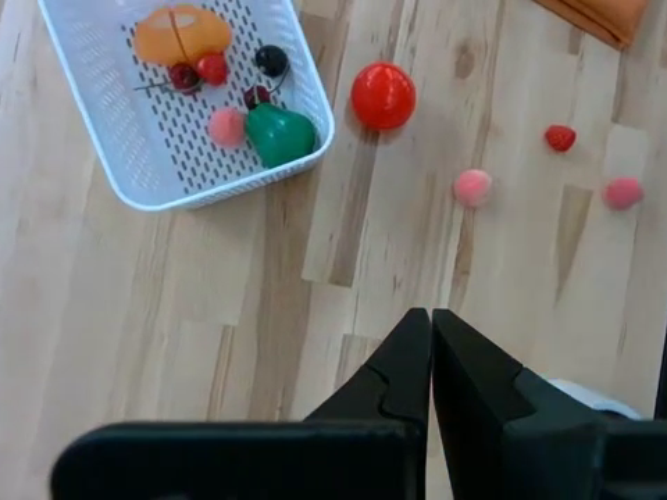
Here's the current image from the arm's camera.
Estimate depth: the red ball seen at 382,95.
1. 0.363 meters
2. 0.241 meters
1. 0.363 meters
0.1 meters of clearance, enough for the red ball seen at 382,95?
1. No
2. Yes
2. Yes
From this photo, how wide is the small pink ball seen at 474,181?
1. 0.017 meters
2. 0.030 meters
2. 0.030 meters
Give me the depth of the cherry seen at 213,68.
1. 0.357 meters
2. 1.014 meters
3. 0.212 meters
4. 0.602 meters
1. 0.357 meters
